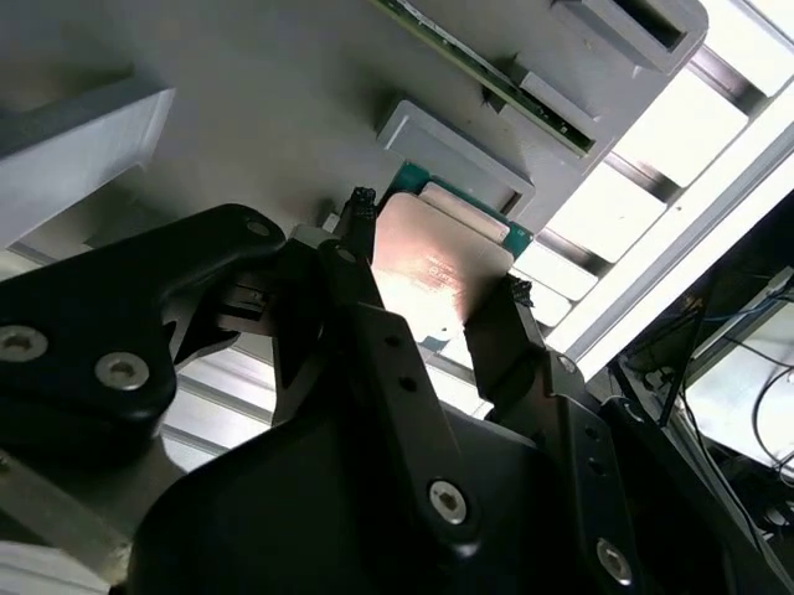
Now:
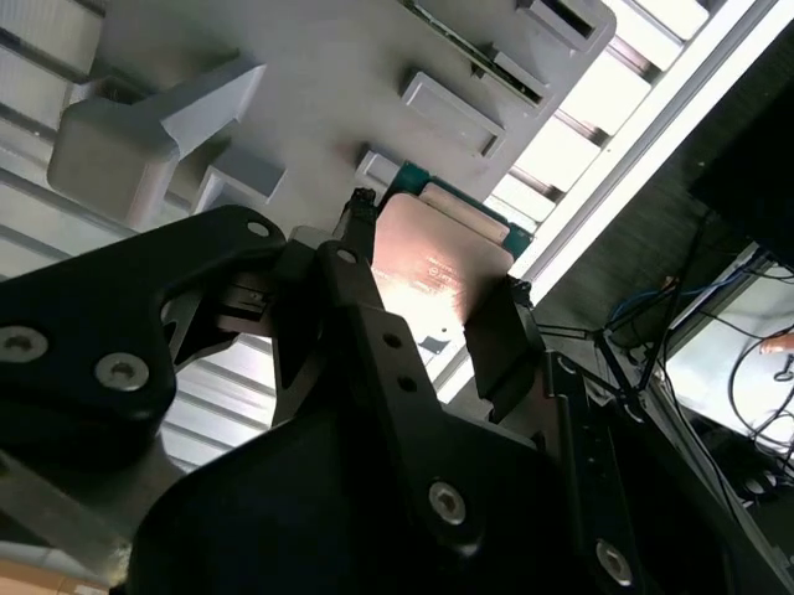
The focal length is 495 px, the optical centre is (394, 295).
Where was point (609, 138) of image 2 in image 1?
[680, 191]
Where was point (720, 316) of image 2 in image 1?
[745, 342]
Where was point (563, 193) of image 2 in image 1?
[610, 265]
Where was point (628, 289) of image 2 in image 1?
hidden
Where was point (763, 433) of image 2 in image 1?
[788, 464]
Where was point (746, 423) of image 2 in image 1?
[770, 453]
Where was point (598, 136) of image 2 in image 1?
[662, 187]
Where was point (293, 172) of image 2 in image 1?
hidden
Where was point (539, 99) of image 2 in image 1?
[586, 144]
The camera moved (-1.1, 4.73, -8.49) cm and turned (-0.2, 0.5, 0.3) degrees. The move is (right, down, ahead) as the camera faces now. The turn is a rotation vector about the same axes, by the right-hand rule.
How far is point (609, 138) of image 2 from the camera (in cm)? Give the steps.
Same point in image 1: (680, 191)
Lens distortion: small
Corrected for the turn = (680, 191) rotated by (0.2, -0.5, -0.3) degrees = (674, 188)
Disparity in x = 674 − 609 = 65 px
Pixels from centre = 674 − 394 = 280 px
Depth = (focal length × move right − pixels from centre × move ahead) / disparity = (495 × (-1.1) − 280 × (-8.49)) / 65 = (-544.5 − (-2377.2)) / 65 = 1832.7 / 65 = 28.2 cm
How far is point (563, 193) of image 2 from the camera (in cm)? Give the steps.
Same point in image 1: (610, 265)
Lens distortion: small
Corrected for the turn = (610, 265) rotated by (0.2, -0.5, -0.3) degrees = (605, 262)
Disparity in y = 262 − 193 = 69 px
Pixels from centre = 262 − 295 = -33 px
Depth = (focal length × move down − pixels from centre × move ahead) / disparity = (495 × 4.73 − (-33) × (-8.49)) / 69 = (2341.35 − 280.17) / 69 = 2061.18 / 69 = 29.9 cm
